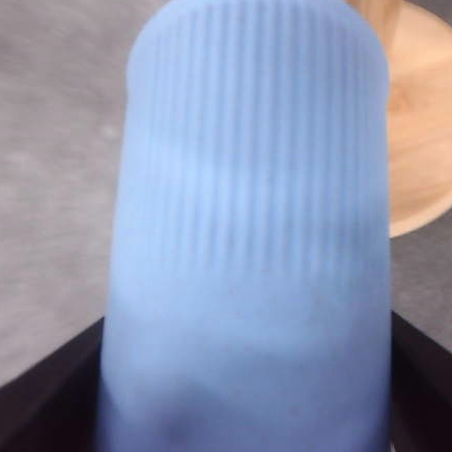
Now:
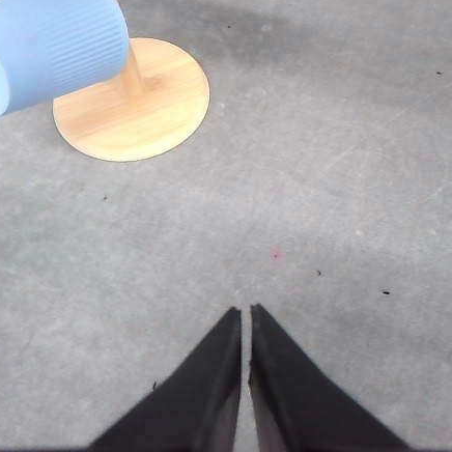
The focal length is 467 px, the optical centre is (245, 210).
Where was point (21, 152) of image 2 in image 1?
hidden
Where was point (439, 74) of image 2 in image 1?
out of view
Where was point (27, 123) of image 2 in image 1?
hidden
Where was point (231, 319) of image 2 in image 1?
on the gripper
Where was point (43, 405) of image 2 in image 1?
out of view
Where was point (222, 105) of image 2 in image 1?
out of view
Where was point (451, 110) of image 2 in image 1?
out of view
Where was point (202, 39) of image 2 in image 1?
out of view
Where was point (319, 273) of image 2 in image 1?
out of view
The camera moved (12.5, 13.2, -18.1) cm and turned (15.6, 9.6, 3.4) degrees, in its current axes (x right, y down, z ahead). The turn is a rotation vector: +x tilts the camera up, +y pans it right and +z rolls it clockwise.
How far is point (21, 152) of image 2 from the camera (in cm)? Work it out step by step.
In image 1: hidden, so can't triangulate
Estimated depth: about 43.7 cm
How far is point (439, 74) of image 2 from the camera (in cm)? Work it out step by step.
In image 1: out of view, so can't triangulate
Estimated depth: about 47.6 cm
